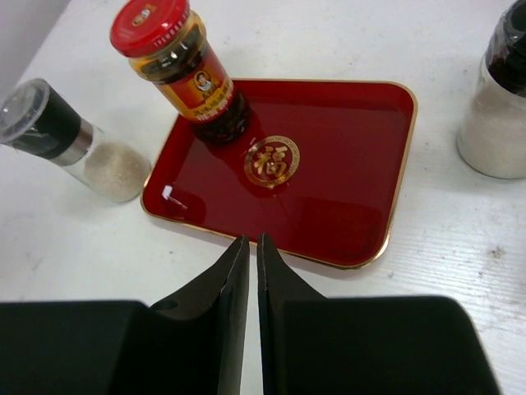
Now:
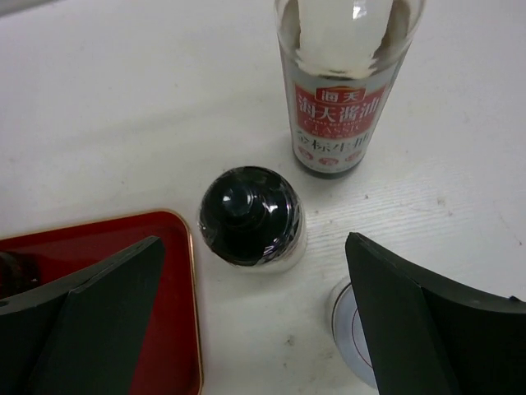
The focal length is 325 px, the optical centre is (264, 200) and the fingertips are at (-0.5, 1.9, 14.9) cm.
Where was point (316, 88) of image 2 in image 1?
out of view
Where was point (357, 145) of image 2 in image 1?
out of view
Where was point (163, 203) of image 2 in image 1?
[393, 80]
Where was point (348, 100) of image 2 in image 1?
out of view
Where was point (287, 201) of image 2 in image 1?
out of view
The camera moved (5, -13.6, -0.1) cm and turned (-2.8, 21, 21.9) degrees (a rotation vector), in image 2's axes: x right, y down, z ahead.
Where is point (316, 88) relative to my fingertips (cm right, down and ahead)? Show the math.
In image 1: out of view, so can't triangulate
Estimated depth ≈ 15.7 cm
Right of the camera = (x − centre x) × depth ÷ focal length = (316 − 264) × 15.7 ÷ 325 = 2.5 cm
Down from the camera = (y − centre y) × depth ÷ focal length = (88 − 200) × 15.7 ÷ 325 = -5.4 cm
From the fingertips = (right, down, depth) − fingertips = (2.5, -5.4, 15.7) − (-0.5, 1.9, 14.9) = (3.0, -7.3, 0.8) cm
Would the fingertips close on that exact spot? no
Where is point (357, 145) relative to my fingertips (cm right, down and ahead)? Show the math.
In image 1: out of view, so can't triangulate
Estimated depth ≈ 22.2 cm
Right of the camera = (x − centre x) × depth ÷ focal length = (357 − 264) × 22.2 ÷ 325 = 6.4 cm
Down from the camera = (y − centre y) × depth ÷ focal length = (145 − 200) × 22.2 ÷ 325 = -3.8 cm
From the fingertips = (right, down, depth) − fingertips = (6.4, -3.8, 22.2) − (-0.5, 1.9, 14.9) = (6.9, -5.7, 7.3) cm
Would the fingertips close on that exact spot? no
